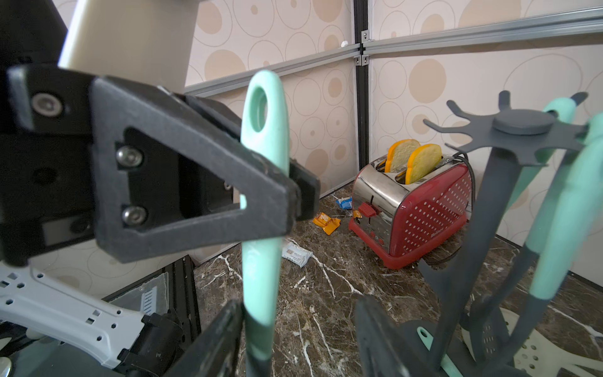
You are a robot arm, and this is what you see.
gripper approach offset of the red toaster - 30.0 cm
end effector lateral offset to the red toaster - 22.3 cm right
